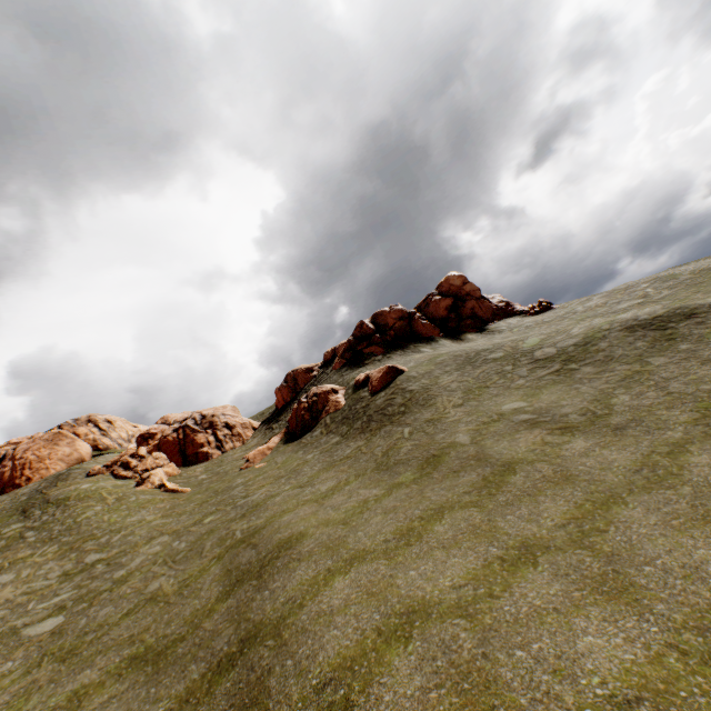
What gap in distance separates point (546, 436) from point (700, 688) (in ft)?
30.3

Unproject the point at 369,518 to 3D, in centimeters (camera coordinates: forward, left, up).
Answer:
(1162, -45, -532)

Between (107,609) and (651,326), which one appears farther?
(651,326)

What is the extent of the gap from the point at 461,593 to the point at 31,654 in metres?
14.8

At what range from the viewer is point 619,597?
233 inches

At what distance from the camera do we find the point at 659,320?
17.6 m

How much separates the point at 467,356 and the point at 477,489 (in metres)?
15.1

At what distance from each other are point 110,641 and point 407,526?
996 centimetres

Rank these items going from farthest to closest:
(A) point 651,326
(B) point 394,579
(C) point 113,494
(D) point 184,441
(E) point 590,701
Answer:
(D) point 184,441
(C) point 113,494
(A) point 651,326
(B) point 394,579
(E) point 590,701

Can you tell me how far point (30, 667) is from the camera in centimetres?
1123

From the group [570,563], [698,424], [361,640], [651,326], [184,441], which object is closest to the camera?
[361,640]

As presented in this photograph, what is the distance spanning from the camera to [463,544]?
8586 mm

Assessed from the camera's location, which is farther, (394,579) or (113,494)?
(113,494)

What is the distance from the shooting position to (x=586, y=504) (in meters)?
8.72

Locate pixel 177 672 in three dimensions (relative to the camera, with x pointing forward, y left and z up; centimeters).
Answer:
(852, 427, -760)

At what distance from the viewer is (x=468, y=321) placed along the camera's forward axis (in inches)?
1585

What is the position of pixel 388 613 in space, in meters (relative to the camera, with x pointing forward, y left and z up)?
(6.93, -0.64, -5.03)

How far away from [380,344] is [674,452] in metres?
26.1

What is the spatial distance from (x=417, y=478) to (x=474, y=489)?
2.76 m

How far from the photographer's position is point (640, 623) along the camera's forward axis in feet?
17.5

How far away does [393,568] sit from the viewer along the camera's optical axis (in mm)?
8453

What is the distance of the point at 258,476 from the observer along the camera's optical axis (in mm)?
23328

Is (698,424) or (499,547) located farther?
(698,424)
